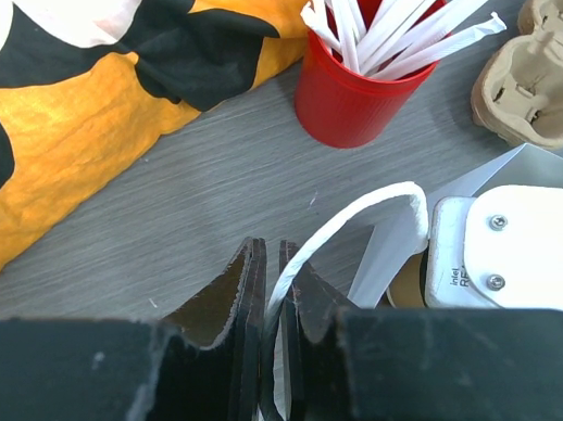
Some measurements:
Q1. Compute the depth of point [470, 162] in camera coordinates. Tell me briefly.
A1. Approximately 0.460 m.

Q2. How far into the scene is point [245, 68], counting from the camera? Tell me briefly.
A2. Depth: 0.405 m.

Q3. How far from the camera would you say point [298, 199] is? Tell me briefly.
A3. 0.443 m or so.

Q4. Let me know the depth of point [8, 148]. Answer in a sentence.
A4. I'd estimate 0.314 m.

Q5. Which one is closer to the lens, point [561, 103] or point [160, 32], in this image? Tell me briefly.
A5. point [160, 32]

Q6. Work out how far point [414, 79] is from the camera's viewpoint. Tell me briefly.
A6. Close to 0.308 m.

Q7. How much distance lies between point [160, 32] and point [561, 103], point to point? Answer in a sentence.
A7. The distance is about 0.393 m.

